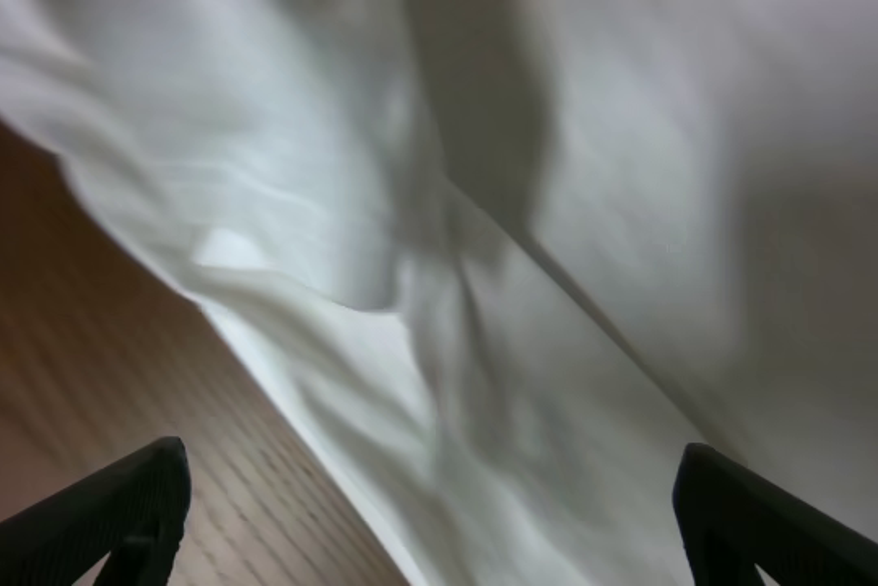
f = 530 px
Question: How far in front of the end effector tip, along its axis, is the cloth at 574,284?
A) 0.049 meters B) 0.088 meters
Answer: B

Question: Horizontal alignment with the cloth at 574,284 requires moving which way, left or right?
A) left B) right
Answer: B

